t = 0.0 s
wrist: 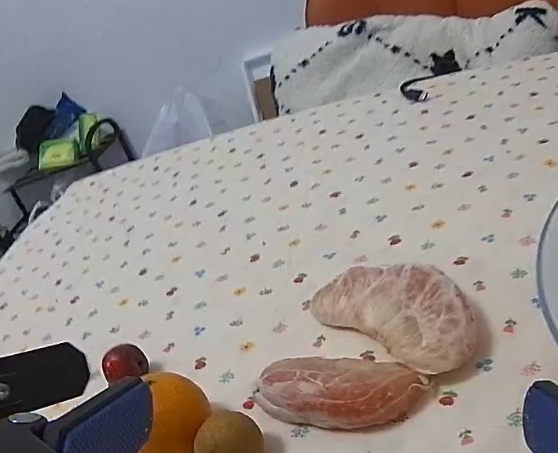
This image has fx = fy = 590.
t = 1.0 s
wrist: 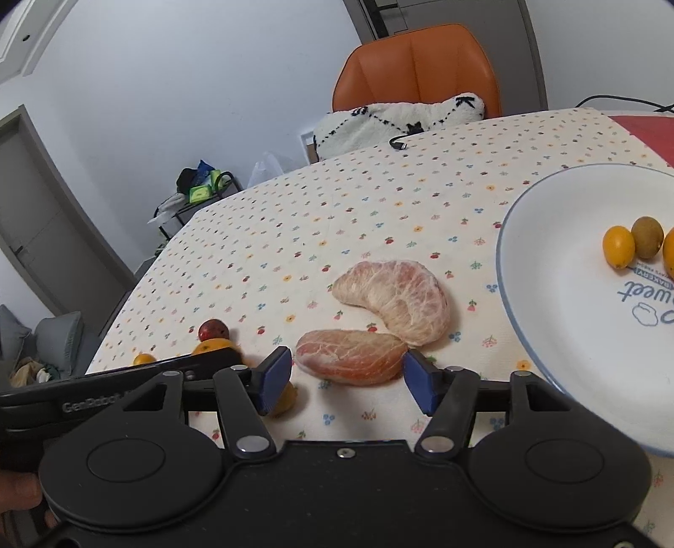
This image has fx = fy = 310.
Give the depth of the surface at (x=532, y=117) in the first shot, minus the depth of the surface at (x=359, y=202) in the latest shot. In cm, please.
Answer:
6.3 cm
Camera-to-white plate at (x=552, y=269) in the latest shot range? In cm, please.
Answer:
Around 16.0 cm
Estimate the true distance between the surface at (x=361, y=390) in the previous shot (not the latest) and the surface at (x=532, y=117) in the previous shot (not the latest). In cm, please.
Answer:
Around 26.8 cm
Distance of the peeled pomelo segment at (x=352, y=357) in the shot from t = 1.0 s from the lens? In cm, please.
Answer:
Around 16.1 cm
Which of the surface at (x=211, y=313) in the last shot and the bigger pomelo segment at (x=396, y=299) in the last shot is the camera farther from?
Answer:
The surface at (x=211, y=313) in the last shot
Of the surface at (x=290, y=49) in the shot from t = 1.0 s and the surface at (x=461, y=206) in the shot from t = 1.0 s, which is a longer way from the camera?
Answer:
The surface at (x=290, y=49) in the shot from t = 1.0 s
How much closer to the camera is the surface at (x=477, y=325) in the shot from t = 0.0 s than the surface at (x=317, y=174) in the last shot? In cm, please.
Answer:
18.9 cm
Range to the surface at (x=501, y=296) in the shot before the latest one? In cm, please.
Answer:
Around 25.4 cm
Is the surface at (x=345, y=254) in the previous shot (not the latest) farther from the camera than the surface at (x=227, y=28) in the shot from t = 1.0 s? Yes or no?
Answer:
No
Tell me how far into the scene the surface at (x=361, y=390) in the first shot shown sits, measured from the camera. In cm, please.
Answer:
Around 21.8 cm
